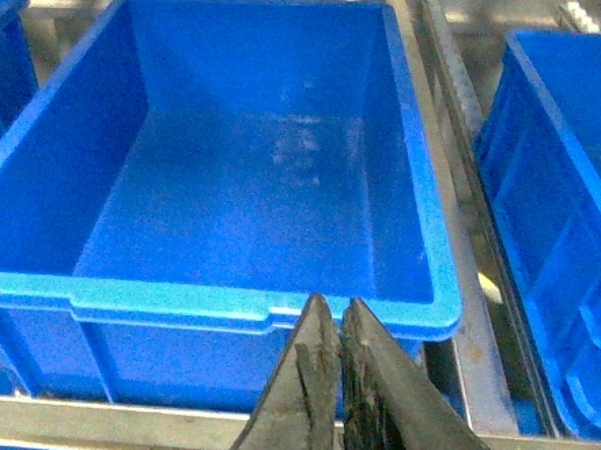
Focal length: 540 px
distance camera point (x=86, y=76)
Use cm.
56.8 cm
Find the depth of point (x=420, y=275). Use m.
0.365 m
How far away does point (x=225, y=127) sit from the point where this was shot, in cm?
76.5 cm
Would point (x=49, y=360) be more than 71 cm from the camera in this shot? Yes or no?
no
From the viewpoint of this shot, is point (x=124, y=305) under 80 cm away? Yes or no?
yes
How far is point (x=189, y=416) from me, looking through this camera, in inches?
16.1 in
